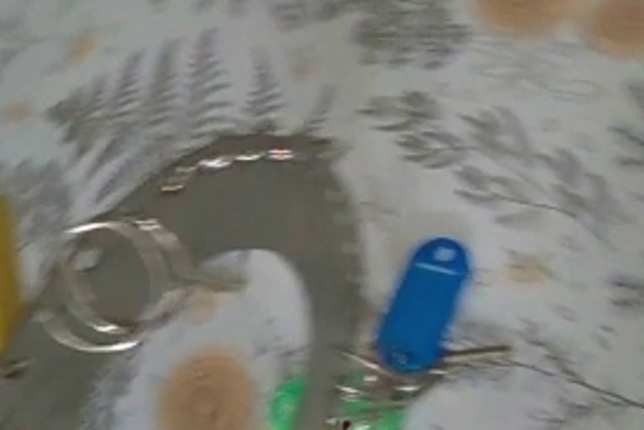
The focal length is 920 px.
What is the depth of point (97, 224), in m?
0.369
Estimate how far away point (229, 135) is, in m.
0.378
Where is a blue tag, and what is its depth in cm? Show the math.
Location: (412, 332)
Opposite edges: (400, 373), (445, 239)
Size in the image = sqrt((445 - 400)^2 + (373 - 239)^2) = 141 px
Actual size: about 4.7 cm
Depth = focal length * actual size / size in the image = 920 * 4.7 / 141 = 30.7 cm
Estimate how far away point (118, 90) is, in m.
0.415
